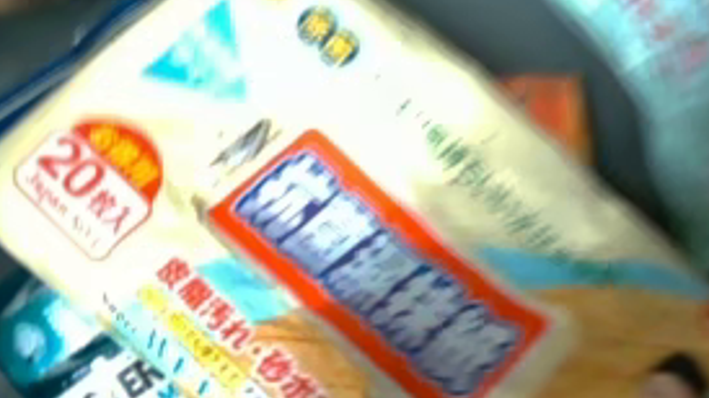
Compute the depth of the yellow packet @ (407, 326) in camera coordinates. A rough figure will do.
approximately 20 cm
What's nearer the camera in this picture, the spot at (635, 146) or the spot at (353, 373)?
the spot at (353, 373)
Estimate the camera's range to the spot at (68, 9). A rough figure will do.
approximately 27 cm
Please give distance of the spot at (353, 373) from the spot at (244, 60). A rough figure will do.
approximately 9 cm
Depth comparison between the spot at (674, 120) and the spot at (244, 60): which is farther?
the spot at (674, 120)
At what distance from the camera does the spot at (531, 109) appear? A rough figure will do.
approximately 25 cm
